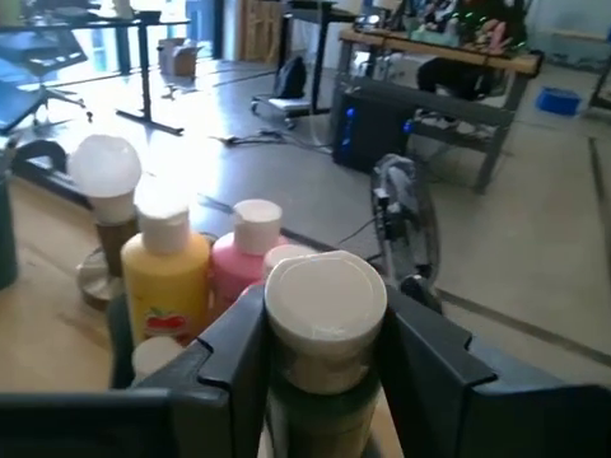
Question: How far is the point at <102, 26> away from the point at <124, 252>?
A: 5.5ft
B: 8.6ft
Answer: B

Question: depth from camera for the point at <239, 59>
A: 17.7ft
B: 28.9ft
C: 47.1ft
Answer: A

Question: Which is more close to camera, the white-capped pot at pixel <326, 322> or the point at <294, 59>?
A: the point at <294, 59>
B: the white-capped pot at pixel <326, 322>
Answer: B

